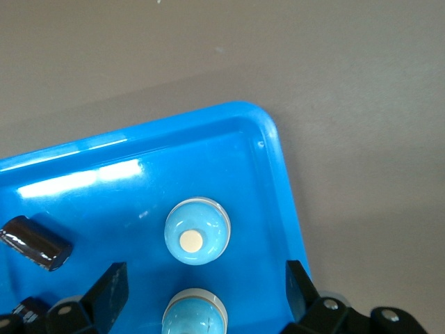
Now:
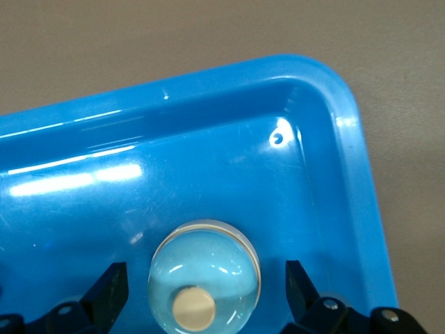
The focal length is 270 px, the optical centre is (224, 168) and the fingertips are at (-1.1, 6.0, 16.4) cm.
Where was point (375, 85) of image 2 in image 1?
[295, 113]
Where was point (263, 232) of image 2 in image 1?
[232, 204]
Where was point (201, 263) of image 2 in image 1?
[194, 218]
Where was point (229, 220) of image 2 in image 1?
[210, 196]
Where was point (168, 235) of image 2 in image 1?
[174, 207]
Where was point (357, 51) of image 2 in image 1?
[284, 92]
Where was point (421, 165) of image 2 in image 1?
[321, 160]
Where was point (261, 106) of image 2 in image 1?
[227, 129]
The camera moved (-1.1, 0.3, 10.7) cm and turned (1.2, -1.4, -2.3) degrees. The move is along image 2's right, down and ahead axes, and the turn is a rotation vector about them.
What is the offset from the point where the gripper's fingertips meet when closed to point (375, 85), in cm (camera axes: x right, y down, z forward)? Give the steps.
In image 1: (295, 113)
Lens distortion: small
Corrected for the turn = (295, 113) rotated by (-1.2, 1.4, 2.3) degrees = (304, 122)
Parallax in x = 304 - 375 = -71 px
Pixels from centre = 304 - 224 = 80 px
Depth = (focal length · move right - pixels from centre · move ahead) / parallax = (270 · (-1.1) - 80 · 10.7) / (-71) = (-297 - 856) / (-71) = -1153 / (-71) = 16.2 cm
Right of the camera = (x - centre x) · depth / focal length = (375 - 224) · 16.2 / 270 = 9.1 cm
Down from the camera = (y - centre y) · depth / focal length = (85 - 168) · 16.2 / 270 = -5.0 cm
From the fingertips = (right, down, depth) - fingertips = (9.1, -5.0, 16.2) - (-1.1, 6.0, 16.4) = (10.2, -11.0, -0.2) cm
Between the fingers? no
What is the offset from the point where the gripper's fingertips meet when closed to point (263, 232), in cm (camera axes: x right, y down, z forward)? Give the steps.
In image 1: (232, 204)
Lens distortion: small
Corrected for the turn = (232, 204) rotated by (-1.2, 1.4, 2.3) degrees = (237, 210)
Parallax in x = 237 - 263 = -26 px
Pixels from centre = 237 - 224 = 13 px
Depth = (focal length · move right - pixels from centre · move ahead) / parallax = (270 · (-1.1) - 13 · 10.7) / (-26) = (-297 - 139.1) / (-26) = -436.1 / (-26) = 16.8 cm
Right of the camera = (x - centre x) · depth / focal length = (263 - 224) · 16.8 / 270 = 2.4 cm
Down from the camera = (y - centre y) · depth / focal length = (232 - 168) · 16.8 / 270 = 4.0 cm
From the fingertips = (right, down, depth) - fingertips = (2.4, 4.0, 16.8) - (-1.1, 6.0, 16.4) = (3.5, -2.0, 0.4) cm
Between the fingers? no
